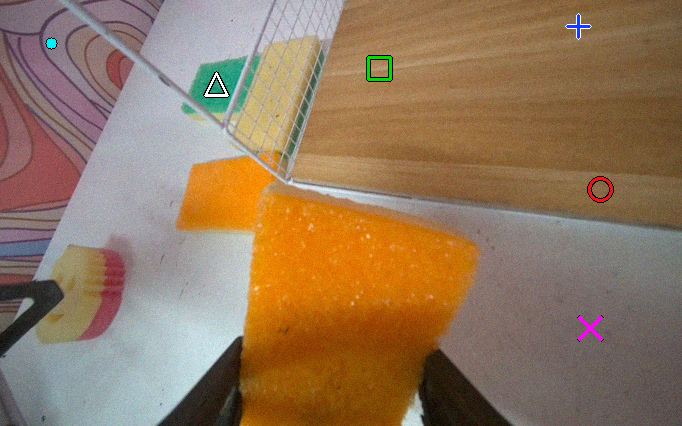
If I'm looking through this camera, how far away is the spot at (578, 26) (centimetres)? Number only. 14.5
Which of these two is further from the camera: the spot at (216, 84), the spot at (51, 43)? spot at (51, 43)
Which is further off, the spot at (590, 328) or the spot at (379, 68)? spot at (379, 68)
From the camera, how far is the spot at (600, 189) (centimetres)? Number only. 12.0
